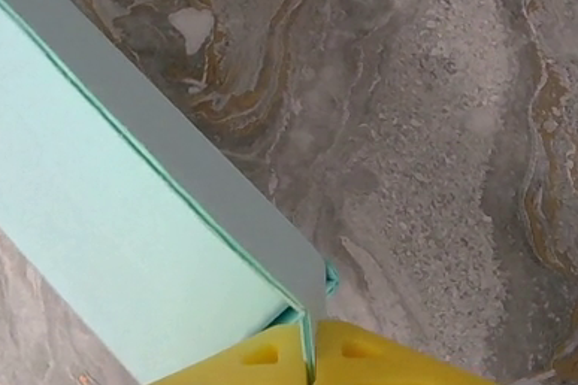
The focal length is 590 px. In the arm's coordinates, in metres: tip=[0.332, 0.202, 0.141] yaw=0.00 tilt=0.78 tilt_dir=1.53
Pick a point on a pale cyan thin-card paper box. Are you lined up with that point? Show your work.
Pale cyan thin-card paper box: pixel (175, 261)
Where the gripper would land, going straight down: (297, 343)
Offset right in the image ≈ -0.022 m
Offset up in the image ≈ 0.014 m
Image right, in the arm's axes = (cos(yaw), sin(yaw)) = (cos(0.00), sin(0.00)) = (1.000, 0.000)
Image up, in the arm's axes = (-sin(yaw), cos(yaw)) = (0.000, 1.000)
Move = offset right × image right + offset up × image up = -0.022 × (1.000, 0.000) + 0.014 × (0.000, 1.000) = (-0.022, 0.014) m
New position = tip + move = (0.332, 0.202) + (-0.022, 0.014) = (0.310, 0.216) m
Length of the move = √((-0.022)² + 0.014²) = 0.026 m
Lined up (within 0.02 m)? 0.026 ≥ 0.02, so no
